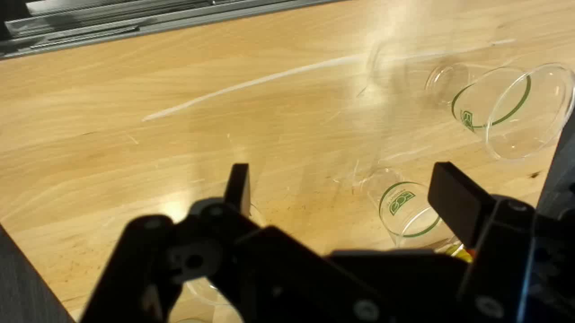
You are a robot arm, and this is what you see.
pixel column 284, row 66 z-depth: 33.4 centimeters
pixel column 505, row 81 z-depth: 33.3 centimeters
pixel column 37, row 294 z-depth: 124.6 centimeters
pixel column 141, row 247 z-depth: 9.2 centimeters
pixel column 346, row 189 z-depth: 42.0 centimeters
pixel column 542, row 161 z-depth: 49.7 centimeters
